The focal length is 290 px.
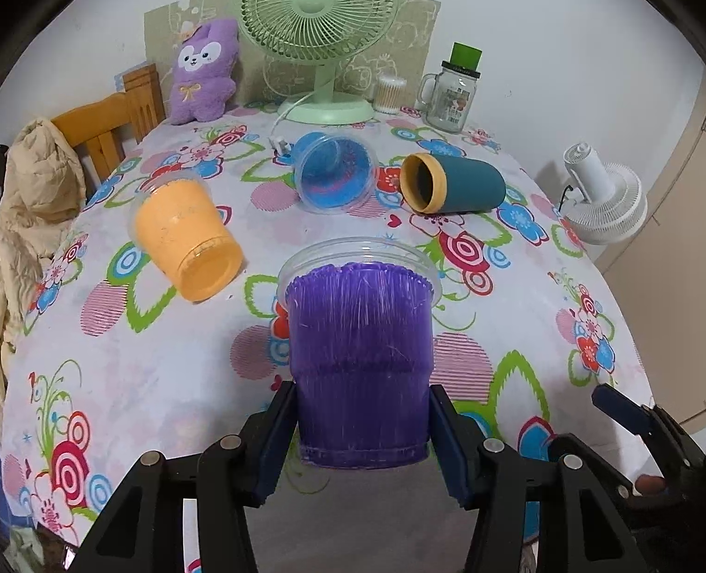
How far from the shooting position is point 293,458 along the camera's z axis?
0.136m

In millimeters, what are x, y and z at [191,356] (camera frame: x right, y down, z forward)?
(-109, 44, 166)

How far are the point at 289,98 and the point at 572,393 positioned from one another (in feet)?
1.981

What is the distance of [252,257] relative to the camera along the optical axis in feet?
0.732

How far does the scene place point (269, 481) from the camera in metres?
0.068

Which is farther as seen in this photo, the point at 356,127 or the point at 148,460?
the point at 356,127

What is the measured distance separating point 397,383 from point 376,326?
0.021 meters

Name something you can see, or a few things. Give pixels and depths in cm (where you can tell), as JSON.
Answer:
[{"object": "blue cup", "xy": [335, 173], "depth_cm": 29.5}, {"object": "purple plastic cup", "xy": [359, 361], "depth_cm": 9.1}, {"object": "orange cup", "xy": [189, 243], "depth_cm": 15.8}, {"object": "teal tumbler", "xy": [454, 185], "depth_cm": 24.8}, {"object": "purple plush toy", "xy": [205, 71]}, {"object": "white fan", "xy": [604, 199]}]

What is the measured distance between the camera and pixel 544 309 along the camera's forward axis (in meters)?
0.227

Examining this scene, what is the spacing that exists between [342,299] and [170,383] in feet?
0.461

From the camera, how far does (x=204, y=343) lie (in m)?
0.173

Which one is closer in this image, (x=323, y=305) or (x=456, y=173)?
(x=323, y=305)

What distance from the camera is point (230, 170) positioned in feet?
1.003

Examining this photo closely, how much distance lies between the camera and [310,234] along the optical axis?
0.804 ft

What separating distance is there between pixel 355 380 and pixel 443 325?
13.0 cm

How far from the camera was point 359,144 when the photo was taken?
0.765 ft

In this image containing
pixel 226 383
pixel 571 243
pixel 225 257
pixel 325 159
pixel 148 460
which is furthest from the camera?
pixel 571 243

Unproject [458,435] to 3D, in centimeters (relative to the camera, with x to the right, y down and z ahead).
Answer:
(3.4, 4.7, 7.8)
